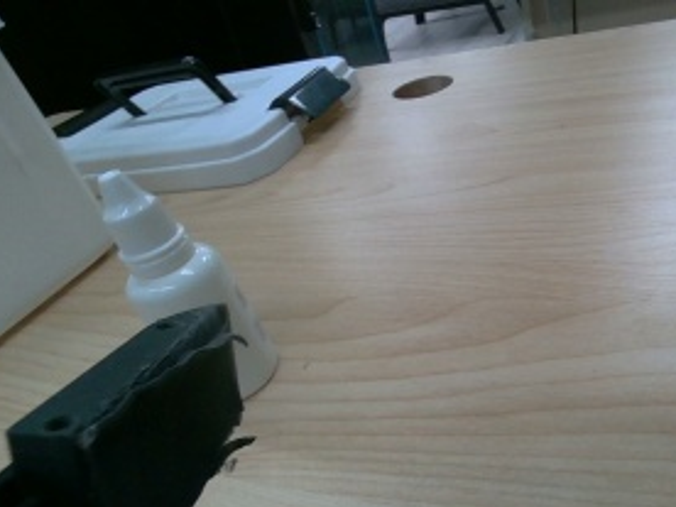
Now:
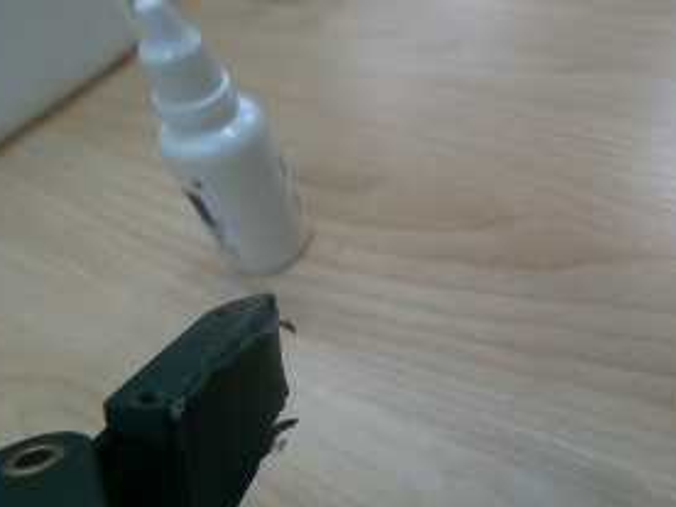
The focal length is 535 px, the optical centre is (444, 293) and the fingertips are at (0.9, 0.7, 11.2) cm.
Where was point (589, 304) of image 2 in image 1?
[541, 361]
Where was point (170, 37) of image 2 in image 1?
[127, 200]
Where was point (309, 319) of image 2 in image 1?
[282, 433]
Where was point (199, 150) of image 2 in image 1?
[160, 290]
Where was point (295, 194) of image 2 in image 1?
[258, 324]
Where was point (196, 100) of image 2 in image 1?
[155, 248]
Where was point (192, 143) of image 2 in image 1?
[153, 285]
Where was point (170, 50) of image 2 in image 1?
[126, 209]
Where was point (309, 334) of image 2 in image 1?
[283, 446]
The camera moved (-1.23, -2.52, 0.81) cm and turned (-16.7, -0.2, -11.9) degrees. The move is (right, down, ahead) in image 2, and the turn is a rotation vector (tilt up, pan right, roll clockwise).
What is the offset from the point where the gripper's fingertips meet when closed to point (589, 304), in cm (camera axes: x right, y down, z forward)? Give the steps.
In image 1: (541, 361)
Lens distortion: small
With the camera's turn undone = (541, 361) rotated by (16.7, 0.2, 11.9) degrees = (543, 224)
Disparity in y = 224 - 304 = -80 px
Pixels from centre = 224 - 293 = -69 px
Depth = (focal length * move down - pixels from centre * move ahead) / disparity = (535 * (-2.52) - (-69) * 0.81) / (-80) = (-1348.2 - (-55.89)) / (-80) = -1292.31 / (-80) = 16.2 cm
Right of the camera = (x - centre x) * depth / focal length = (589 - 444) * 16.2 / 535 = 4.4 cm
Down from the camera = (y - centre y) * depth / focal length = (304 - 293) * 16.2 / 535 = 0.3 cm
From the fingertips = (right, down, depth) - fingertips = (4.4, 0.3, 16.2) - (0.9, 0.7, 11.2) = (3.5, -0.4, 5.0) cm
Between the fingers? no
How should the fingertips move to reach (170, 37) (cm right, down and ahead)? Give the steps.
In image 1: (127, 200)
Lens distortion: small
With the camera's turn undone = (127, 200) rotated by (16.7, 0.2, 11.9) degrees = (138, -48)
Disparity in y = -48 - 37 = -85 px
Pixels from centre = -48 - 293 = -341 px
Depth = (focal length * move down - pixels from centre * move ahead) / disparity = (535 * (-2.52) - (-341) * 0.81) / (-85) = (-1348.2 - (-276.21)) / (-85) = -1071.99 / (-85) = 12.6 cm
Right of the camera = (x - centre x) * depth / focal length = (170 - 444) * 12.6 / 535 = -6.5 cm
Down from the camera = (y - centre y) * depth / focal length = (37 - 293) * 12.6 / 535 = -6.0 cm
From the fingertips = (right, down, depth) - fingertips = (-6.5, -6.0, 12.6) - (0.9, 0.7, 11.2) = (-7.4, -6.7, 1.4) cm
Between the fingers? no
